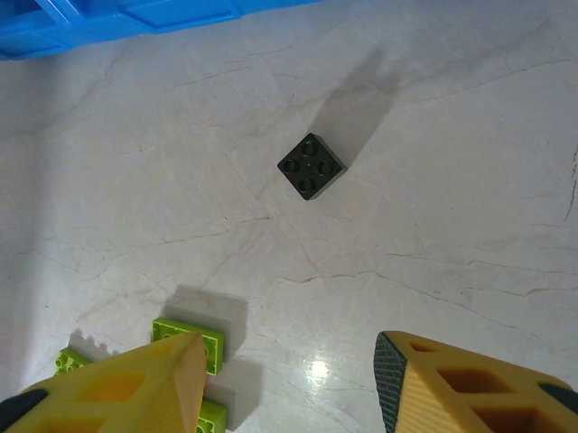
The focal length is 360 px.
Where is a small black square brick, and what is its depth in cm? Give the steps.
Pixel: (312, 167)
Opposite edges: (294, 148), (328, 186)
Size in pixels = √((328 - 294)² + (186 - 148)²) = 51 px
Actual size ≈ 3.3 cm
Depth = focal length · actual size / size in pixels = 360 · 3.3 / 51 = 23.3 cm
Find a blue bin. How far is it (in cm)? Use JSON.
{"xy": [41, 27], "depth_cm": 24.9}
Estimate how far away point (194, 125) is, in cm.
27.7
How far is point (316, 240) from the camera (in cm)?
25.1
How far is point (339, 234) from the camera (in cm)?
24.4
